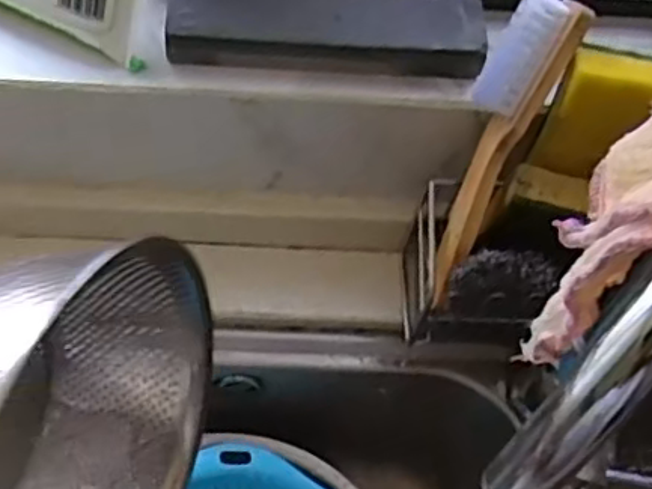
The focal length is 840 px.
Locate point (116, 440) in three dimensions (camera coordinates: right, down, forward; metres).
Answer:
(-0.130, 0.122, 0.512)

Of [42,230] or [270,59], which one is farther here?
[42,230]

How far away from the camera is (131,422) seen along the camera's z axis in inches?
20.18

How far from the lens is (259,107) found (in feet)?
1.669

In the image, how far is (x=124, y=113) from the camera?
20.01 inches

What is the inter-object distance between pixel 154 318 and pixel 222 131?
0.125m

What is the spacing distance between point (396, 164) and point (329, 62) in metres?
0.108

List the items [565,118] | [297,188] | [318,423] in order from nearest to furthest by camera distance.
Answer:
[565,118] → [297,188] → [318,423]

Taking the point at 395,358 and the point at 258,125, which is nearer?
the point at 258,125

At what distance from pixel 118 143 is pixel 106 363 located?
144mm

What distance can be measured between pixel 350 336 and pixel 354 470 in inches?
15.51

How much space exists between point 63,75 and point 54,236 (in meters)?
0.149

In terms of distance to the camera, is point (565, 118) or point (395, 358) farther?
point (395, 358)

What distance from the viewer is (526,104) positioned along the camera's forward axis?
0.482 meters

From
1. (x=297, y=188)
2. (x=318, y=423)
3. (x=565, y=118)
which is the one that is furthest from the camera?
(x=318, y=423)

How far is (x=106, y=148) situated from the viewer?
54.4cm

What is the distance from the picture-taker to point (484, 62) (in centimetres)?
50.3

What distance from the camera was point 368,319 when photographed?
59.4 centimetres

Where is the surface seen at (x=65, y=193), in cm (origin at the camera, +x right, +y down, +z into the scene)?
(-18.3, -3.6, 57.5)

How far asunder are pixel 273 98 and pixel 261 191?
0.087 meters

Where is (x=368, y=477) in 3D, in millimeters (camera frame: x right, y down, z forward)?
(47, 262, 944)

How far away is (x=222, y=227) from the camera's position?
23.27 inches

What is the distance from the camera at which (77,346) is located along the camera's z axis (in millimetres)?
496
